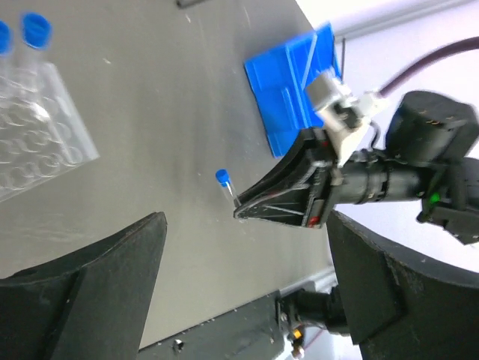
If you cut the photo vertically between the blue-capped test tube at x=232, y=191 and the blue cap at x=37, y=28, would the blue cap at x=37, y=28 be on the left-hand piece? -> Yes.
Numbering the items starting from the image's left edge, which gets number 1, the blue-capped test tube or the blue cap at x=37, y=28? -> The blue cap.
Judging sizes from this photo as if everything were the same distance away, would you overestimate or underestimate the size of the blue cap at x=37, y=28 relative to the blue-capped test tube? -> Overestimate.
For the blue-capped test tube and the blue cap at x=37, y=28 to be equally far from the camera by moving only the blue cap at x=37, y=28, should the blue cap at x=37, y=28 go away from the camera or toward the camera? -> Away from the camera.
